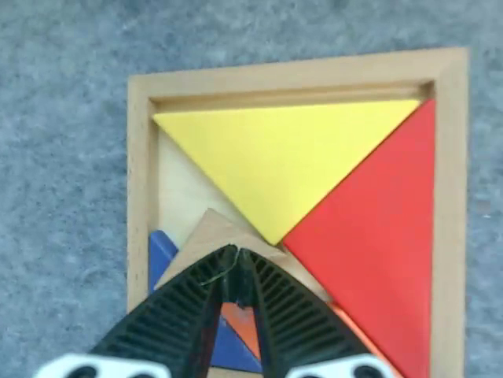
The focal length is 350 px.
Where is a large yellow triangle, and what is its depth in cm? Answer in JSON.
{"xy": [287, 154], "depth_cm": 12.5}
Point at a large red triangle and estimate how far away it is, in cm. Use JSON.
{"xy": [377, 235], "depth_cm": 11.7}
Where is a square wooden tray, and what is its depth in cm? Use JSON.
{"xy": [297, 72], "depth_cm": 12.4}
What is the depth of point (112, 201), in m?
0.152
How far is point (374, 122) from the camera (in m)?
0.118
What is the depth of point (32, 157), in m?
0.162
